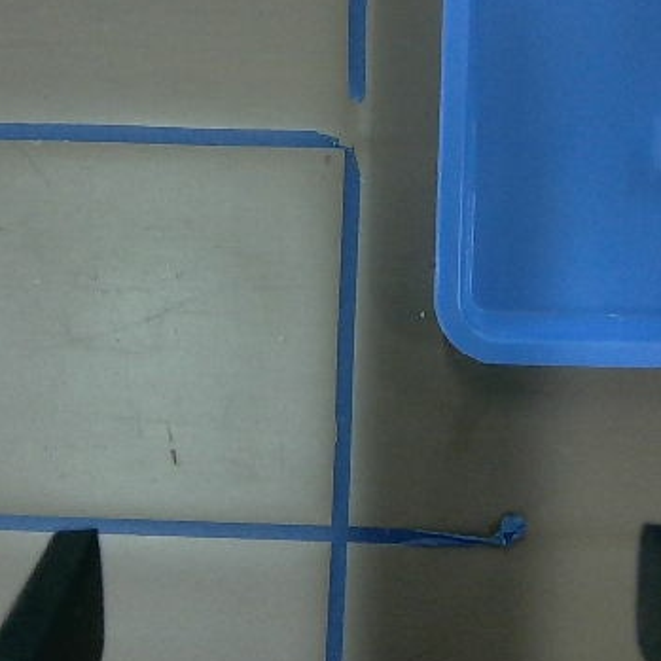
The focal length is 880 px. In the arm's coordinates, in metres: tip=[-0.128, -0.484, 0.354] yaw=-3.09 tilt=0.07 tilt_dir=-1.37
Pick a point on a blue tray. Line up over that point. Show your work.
Blue tray: at (614, 4)
Where the gripper would land: (339, 290)
Offset right in the picture ≈ 0.161 m
Offset up in the picture ≈ 0.163 m
Picture right, in the arm's axes = (cos(yaw), sin(yaw)) = (cos(-3.09), sin(-3.09)) = (-0.999, -0.052)
Picture up, in the arm's axes = (-sin(yaw), cos(yaw)) = (0.052, -0.999)
Move = offset right * picture right + offset up * picture up = 0.161 * (-0.999, -0.052) + 0.163 * (0.052, -0.999) = (-0.152, -0.171) m
Target = tip + move = (-0.128, -0.484) + (-0.152, -0.171) = (-0.280, -0.655) m
Distance to move = sqrt((-0.152)^2 + (-0.171)^2) = 0.229 m
Lined up to begin with (within 0.02 m)? 0.229 >= 0.02, so no
